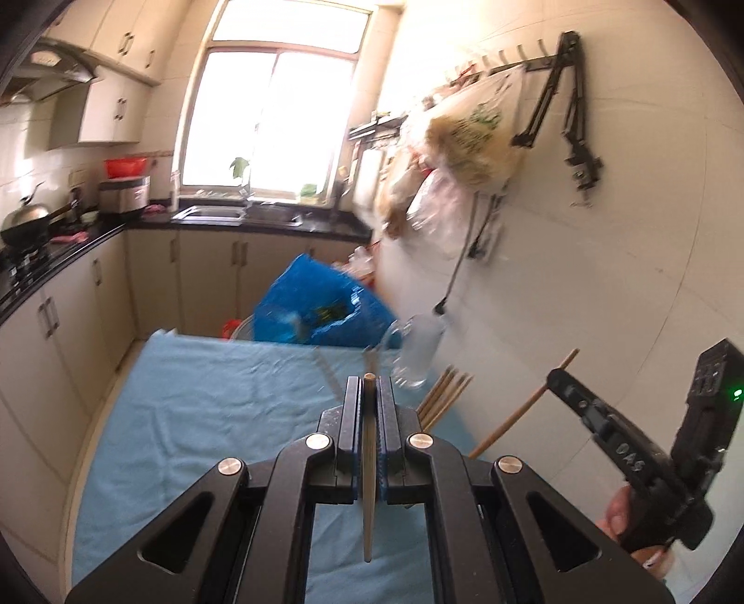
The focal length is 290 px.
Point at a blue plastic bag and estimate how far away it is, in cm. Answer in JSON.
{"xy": [288, 317], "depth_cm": 87.6}
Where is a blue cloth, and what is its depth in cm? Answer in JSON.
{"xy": [197, 401], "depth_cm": 44.2}
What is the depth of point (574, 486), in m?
0.36
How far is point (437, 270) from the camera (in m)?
0.91
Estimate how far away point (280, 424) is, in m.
0.46
